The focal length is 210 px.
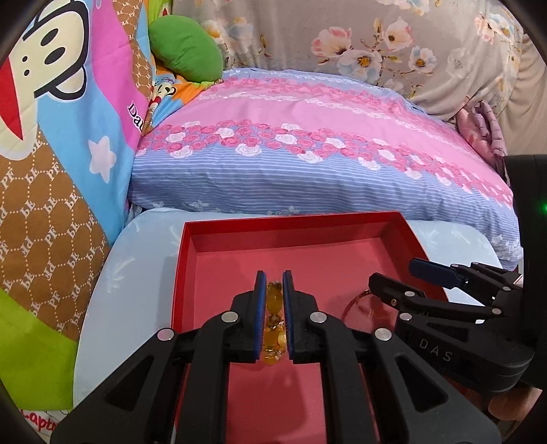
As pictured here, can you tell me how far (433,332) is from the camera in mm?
67

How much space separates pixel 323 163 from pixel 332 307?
0.661 feet

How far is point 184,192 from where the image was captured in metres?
0.293

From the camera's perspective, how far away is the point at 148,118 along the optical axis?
0.321 metres

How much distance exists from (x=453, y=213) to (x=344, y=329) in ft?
1.348

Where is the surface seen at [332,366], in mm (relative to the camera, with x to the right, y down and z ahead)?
(16, 40, 47)

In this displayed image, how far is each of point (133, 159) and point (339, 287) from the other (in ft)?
1.119

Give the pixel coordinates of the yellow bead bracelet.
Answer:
(274, 319)

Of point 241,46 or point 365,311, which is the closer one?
point 365,311

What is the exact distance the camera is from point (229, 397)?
4.93 inches

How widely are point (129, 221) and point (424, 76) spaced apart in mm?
1301

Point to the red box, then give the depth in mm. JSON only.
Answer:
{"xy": [412, 240], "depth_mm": 197}

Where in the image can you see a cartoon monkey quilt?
(68,119)

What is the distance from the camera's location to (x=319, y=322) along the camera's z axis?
0.224 feet

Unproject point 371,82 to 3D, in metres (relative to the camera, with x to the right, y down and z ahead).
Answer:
(0.486, -0.692, 0.790)

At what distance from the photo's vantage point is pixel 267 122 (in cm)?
37.9

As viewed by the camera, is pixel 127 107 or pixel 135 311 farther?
pixel 127 107

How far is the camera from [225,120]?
37.0 cm

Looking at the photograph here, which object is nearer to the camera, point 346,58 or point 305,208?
point 305,208

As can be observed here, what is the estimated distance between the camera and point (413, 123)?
0.578 meters
